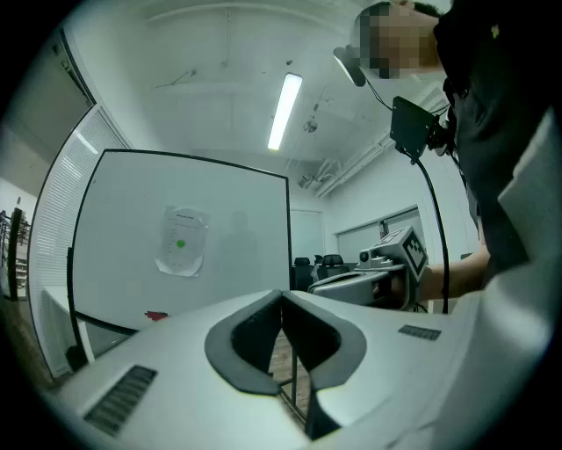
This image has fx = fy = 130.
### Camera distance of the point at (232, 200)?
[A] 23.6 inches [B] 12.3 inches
A

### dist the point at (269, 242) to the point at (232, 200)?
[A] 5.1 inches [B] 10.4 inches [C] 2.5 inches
B

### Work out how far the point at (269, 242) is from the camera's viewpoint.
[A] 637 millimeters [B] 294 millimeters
A

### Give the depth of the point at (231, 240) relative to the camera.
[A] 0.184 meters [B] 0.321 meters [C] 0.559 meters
C

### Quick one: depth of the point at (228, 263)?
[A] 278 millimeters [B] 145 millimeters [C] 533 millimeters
C

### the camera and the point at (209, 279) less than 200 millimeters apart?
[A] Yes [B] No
B

